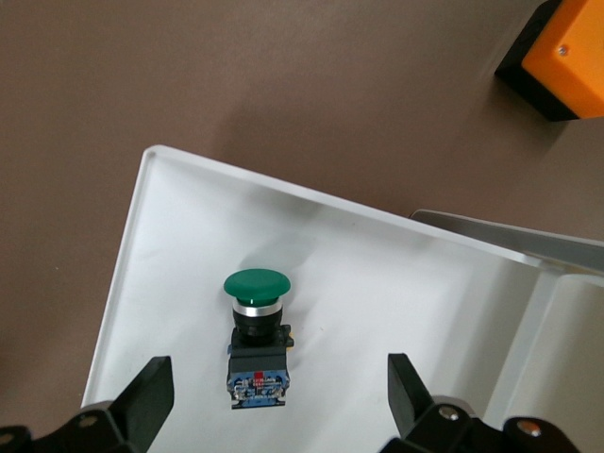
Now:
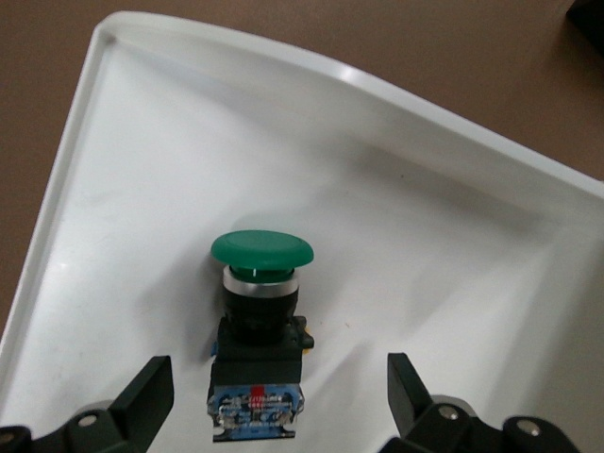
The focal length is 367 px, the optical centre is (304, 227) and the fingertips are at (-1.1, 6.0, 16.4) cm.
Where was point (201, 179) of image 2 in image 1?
[216, 236]
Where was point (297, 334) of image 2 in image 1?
[283, 337]
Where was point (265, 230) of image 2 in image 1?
[260, 269]
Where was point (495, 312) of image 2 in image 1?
[431, 314]
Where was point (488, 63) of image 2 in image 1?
[434, 118]
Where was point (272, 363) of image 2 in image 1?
[266, 357]
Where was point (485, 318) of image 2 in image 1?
[424, 318]
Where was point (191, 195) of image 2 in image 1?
[210, 247]
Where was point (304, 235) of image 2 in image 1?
[288, 268]
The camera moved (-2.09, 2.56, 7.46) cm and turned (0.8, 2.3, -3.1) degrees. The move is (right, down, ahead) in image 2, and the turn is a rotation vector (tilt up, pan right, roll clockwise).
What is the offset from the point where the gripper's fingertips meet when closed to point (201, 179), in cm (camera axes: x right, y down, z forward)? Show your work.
Same point in image 1: (216, 236)
Lens distortion: small
With the camera's turn undone = (216, 236) rotated by (-0.8, -2.3, 3.1) degrees = (200, 236)
Shift in y = 236 - 179 = 57 px
Pixels from centre = 236 - 227 = 9 px
Depth = (focal length * move down - pixels from centre * move ahead) / shift = (367 * 2.56 - 9 * 7.46) / 57 = (939.52 - 67.14) / 57 = 872.38 / 57 = 15.3 cm
Right of the camera = (x - centre x) * depth / focal length = (201 - 304) * 15.3 / 367 = -4.3 cm
Down from the camera = (y - centre y) * depth / focal length = (179 - 227) * 15.3 / 367 = -2.0 cm
Offset = (right, down, depth) - fingertips = (-4.3, -2.0, 15.3) - (-1.1, 6.0, 16.4) = (-3.2, -8.0, -1.1) cm
Is that point where the fingertips would close? no
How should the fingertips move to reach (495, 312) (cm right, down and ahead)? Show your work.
Same point in image 1: (431, 314)
Lens distortion: small
With the camera's turn undone = (431, 314) rotated by (-0.8, -2.3, 3.1) degrees = (410, 325)
Shift in x = 410 - 495 = -85 px
Pixels from centre = 410 - 304 = 106 px
Depth = (focal length * move right - pixels from centre * move ahead) / shift = (367 * (-2.09) - 106 * 7.46) / (-85) = (-767.03 - 790.76) / (-85) = -1557.79 / (-85) = 18.3 cm
Right of the camera = (x - centre x) * depth / focal length = (495 - 304) * 18.3 / 367 = 9.5 cm
Down from the camera = (y - centre y) * depth / focal length = (312 - 227) * 18.3 / 367 = 4.2 cm
Offset = (right, down, depth) - fingertips = (9.5, 4.2, 18.3) - (-1.1, 6.0, 16.4) = (10.6, -1.8, 1.9) cm
Is that point where the fingertips would close? no
